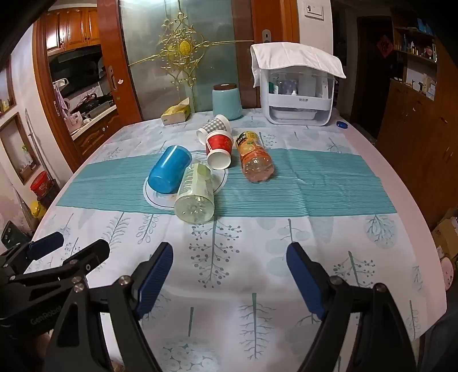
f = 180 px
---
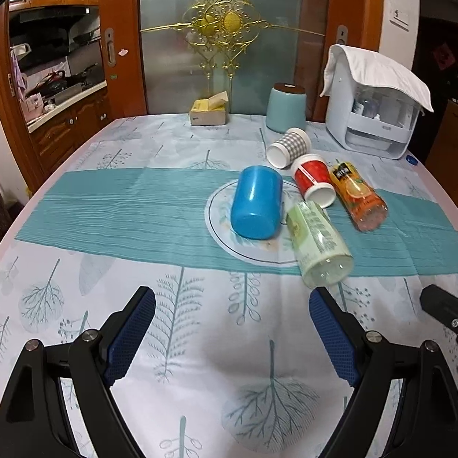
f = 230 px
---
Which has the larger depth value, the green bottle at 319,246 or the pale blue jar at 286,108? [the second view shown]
Farther: the pale blue jar
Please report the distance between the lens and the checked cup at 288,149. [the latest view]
Around 0.415 meters.
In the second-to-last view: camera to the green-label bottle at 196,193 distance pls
Looks like 0.259 meters.
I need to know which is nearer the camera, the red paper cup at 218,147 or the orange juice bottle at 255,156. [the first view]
That would be the orange juice bottle.
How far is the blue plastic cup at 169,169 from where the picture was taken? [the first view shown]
I'd say 0.338 meters.
